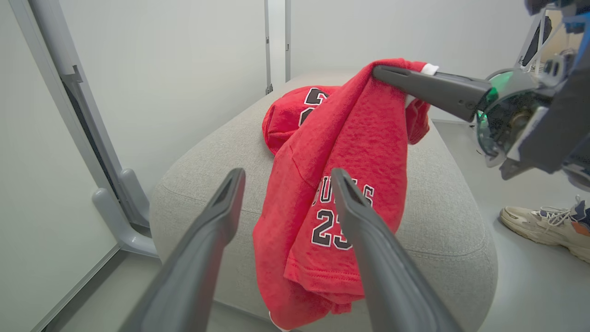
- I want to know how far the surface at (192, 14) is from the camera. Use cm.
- 73.1 cm
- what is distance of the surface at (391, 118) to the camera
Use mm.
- 183 mm
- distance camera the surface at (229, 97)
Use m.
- 1.032 m
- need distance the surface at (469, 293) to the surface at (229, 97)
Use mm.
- 1021 mm
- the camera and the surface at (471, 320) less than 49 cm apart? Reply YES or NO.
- YES
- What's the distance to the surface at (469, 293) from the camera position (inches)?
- 10.0 in
